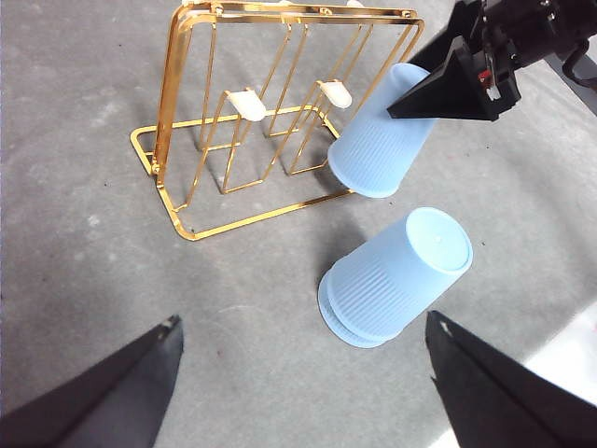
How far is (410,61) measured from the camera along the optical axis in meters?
0.393

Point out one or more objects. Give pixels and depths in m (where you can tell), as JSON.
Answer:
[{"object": "gold wire cupholder", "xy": [169, 93]}, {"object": "upturned blue cup", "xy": [378, 154], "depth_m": 0.385}]

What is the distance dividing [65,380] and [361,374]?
226 mm

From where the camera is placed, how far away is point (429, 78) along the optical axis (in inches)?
12.73

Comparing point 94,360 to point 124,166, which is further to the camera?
point 124,166

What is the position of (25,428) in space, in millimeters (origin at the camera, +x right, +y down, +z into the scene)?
(-47, 34, 71)

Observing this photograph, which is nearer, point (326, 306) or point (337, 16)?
point (337, 16)

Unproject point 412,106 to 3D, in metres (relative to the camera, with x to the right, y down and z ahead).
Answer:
(0.086, -0.094, 0.340)

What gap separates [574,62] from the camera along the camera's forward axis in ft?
0.963

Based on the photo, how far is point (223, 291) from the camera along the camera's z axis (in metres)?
0.360

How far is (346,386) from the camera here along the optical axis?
357 millimetres

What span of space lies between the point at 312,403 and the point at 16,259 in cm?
24.8

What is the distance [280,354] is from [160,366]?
255 millimetres

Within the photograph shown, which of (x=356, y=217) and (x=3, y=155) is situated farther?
(x=356, y=217)

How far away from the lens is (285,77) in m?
0.537

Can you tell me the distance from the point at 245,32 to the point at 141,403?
21.54 inches

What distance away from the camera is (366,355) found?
0.379 meters

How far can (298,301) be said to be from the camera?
1.250ft
